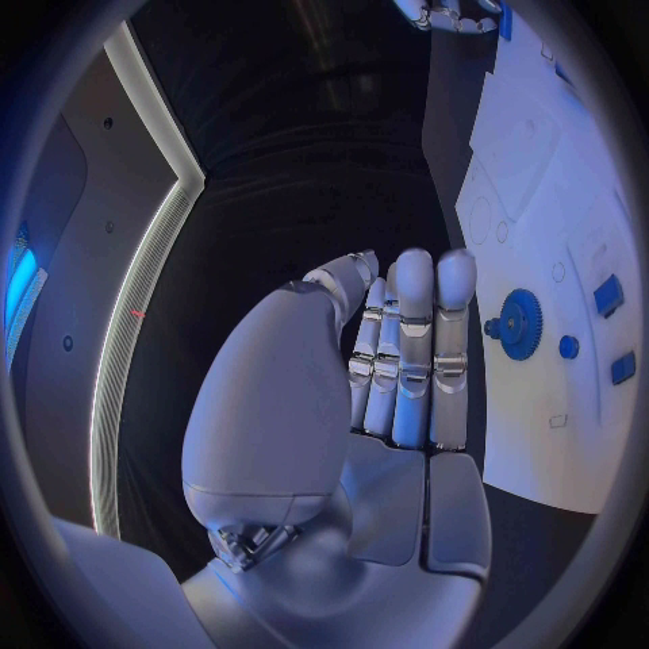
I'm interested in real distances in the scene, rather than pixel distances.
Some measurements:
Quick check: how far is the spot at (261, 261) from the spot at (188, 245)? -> 75.5cm.
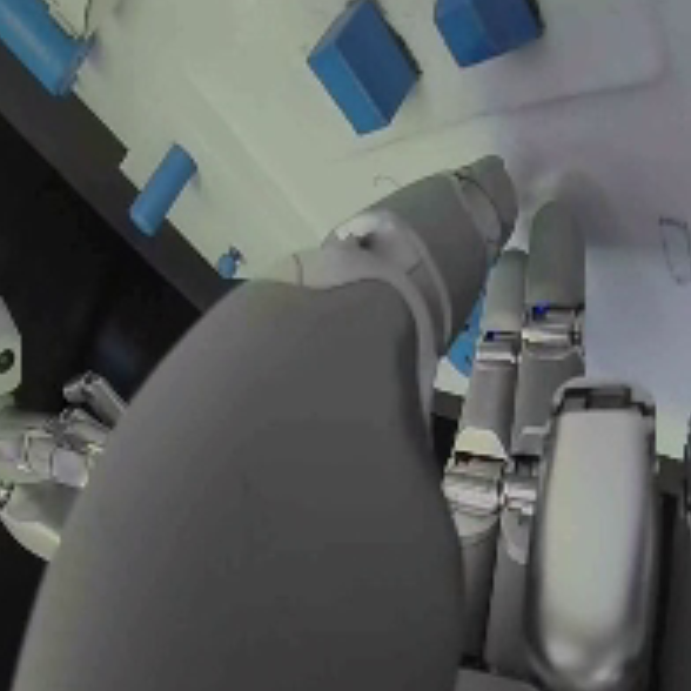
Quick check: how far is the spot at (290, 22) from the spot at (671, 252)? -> 11.9cm.
